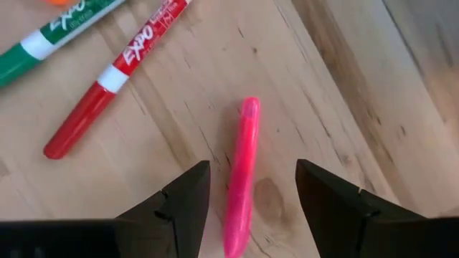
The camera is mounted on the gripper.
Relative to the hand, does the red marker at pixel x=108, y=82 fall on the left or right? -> left
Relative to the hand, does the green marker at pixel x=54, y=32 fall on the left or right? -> left
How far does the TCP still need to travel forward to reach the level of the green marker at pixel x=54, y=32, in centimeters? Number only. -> 3.0
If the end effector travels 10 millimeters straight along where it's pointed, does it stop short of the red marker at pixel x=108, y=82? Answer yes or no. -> Yes
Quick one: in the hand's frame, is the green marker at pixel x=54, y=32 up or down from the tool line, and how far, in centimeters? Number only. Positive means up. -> 6.0
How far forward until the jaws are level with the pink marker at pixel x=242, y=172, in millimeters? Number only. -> 13
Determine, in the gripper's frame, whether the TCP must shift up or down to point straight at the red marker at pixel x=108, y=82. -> up
